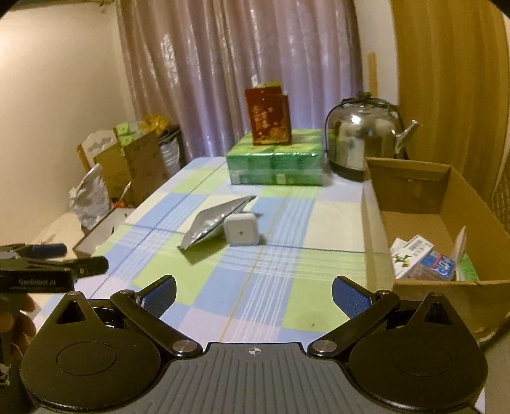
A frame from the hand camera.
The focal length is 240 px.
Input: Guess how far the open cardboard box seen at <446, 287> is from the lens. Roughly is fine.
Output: 17 centimeters.
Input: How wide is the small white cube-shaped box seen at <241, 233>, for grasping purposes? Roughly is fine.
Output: 7 centimeters.
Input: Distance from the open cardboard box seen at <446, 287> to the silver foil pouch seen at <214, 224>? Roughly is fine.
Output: 39 centimeters.
